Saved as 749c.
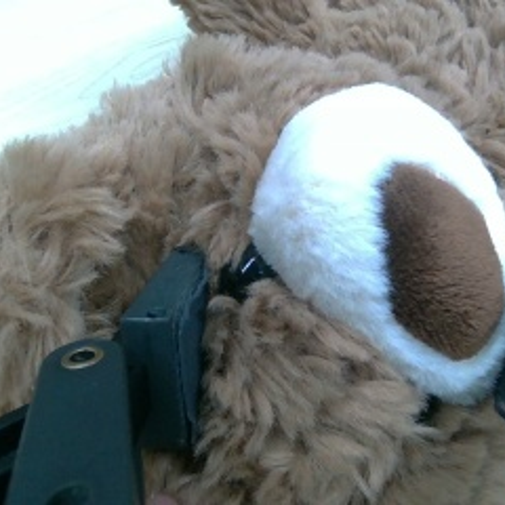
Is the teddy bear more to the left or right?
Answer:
Left
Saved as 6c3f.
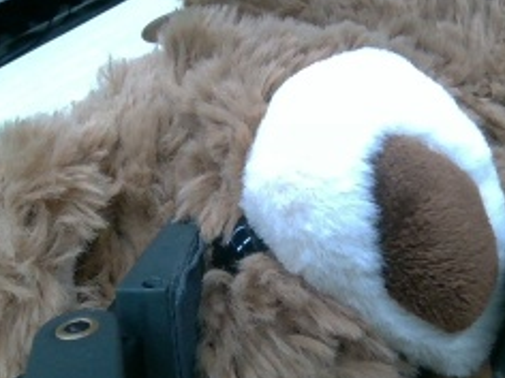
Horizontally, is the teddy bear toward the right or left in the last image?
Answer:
Right
